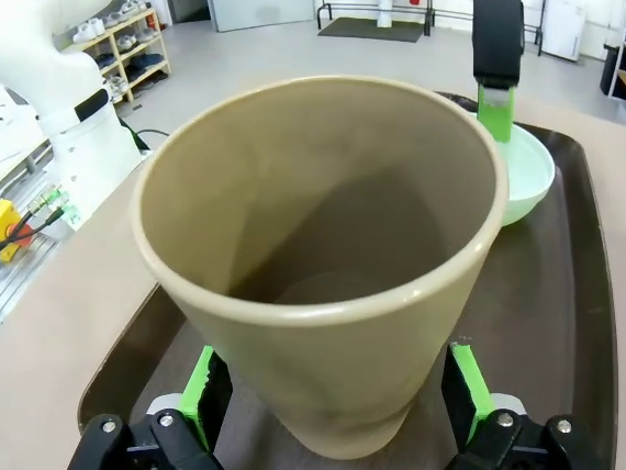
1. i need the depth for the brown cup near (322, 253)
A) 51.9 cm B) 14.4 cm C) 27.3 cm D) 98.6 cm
B)
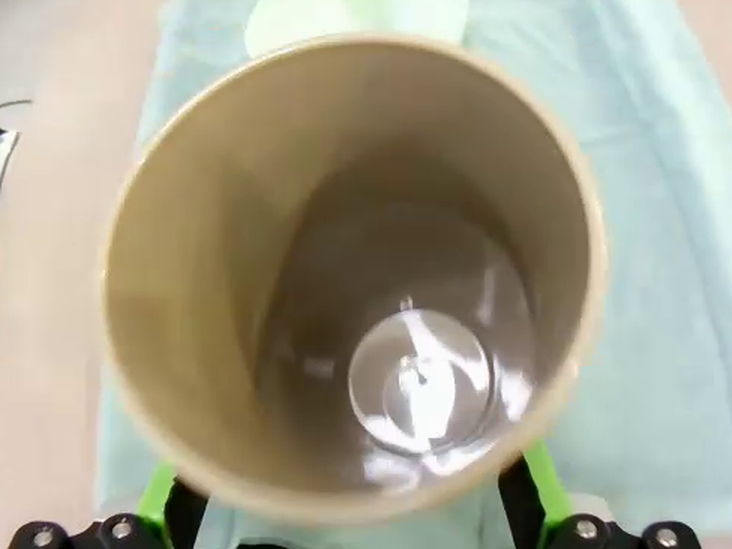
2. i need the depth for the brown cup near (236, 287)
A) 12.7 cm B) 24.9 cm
A)
